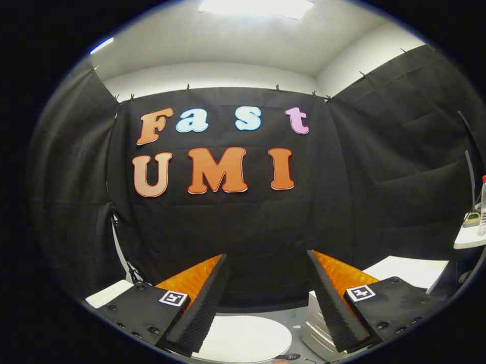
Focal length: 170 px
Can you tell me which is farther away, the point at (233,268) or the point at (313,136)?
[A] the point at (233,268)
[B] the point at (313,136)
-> B
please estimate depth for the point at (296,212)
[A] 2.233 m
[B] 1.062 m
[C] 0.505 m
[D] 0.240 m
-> B
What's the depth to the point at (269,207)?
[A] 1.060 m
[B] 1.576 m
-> A
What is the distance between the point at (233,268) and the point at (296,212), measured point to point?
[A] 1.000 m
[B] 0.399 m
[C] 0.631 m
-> C
